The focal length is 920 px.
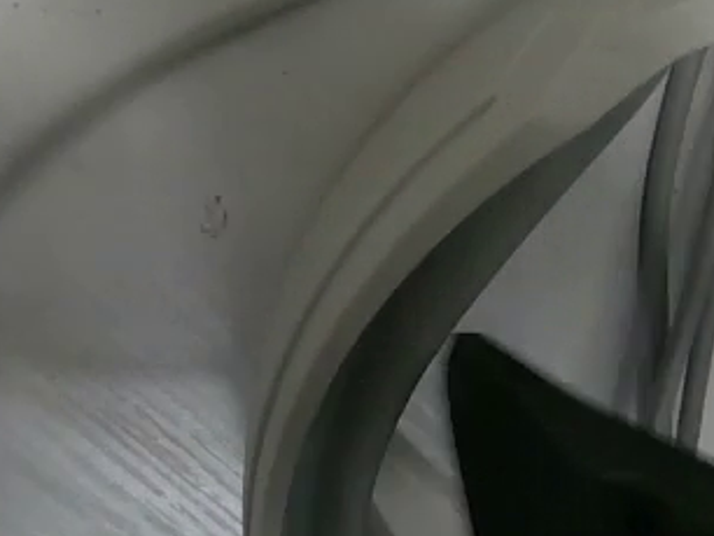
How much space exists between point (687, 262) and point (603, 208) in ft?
0.069

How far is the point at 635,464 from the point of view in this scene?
9.0 centimetres

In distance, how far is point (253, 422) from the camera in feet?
0.540

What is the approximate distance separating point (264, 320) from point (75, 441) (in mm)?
41

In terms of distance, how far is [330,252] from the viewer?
137 millimetres

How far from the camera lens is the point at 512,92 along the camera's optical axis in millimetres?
119

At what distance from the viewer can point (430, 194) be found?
119mm

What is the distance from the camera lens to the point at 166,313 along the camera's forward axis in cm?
15.5

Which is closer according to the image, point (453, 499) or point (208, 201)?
point (208, 201)

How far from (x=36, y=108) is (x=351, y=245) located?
0.173 ft

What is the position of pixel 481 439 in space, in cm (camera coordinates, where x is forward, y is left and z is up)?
(12.3, -1.6, -2.2)

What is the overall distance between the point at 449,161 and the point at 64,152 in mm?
61

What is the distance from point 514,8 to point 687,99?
1.45 inches

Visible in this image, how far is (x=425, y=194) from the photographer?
12.0cm

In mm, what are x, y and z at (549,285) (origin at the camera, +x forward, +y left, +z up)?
(170, -34, -3)

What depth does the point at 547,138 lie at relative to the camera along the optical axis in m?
0.113

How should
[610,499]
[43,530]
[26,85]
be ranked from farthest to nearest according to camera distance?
[43,530]
[26,85]
[610,499]

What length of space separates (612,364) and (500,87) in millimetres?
77

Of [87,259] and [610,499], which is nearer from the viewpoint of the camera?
[610,499]

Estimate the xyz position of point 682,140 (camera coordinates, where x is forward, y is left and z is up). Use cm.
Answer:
(16.3, -5.5, 2.2)

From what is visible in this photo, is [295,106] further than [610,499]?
Yes

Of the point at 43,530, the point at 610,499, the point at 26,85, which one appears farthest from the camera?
the point at 43,530

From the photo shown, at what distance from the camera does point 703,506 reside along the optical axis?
0.254 ft
